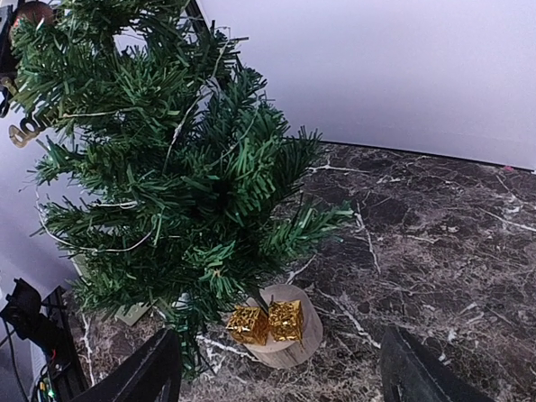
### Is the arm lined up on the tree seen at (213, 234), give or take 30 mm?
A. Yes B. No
B. No

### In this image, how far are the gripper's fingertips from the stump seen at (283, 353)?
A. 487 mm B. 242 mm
B. 242 mm

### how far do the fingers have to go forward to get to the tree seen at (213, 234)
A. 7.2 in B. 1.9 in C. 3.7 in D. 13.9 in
C. 3.7 in

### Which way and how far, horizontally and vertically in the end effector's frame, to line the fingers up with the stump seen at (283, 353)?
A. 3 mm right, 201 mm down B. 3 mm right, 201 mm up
A. 3 mm right, 201 mm down

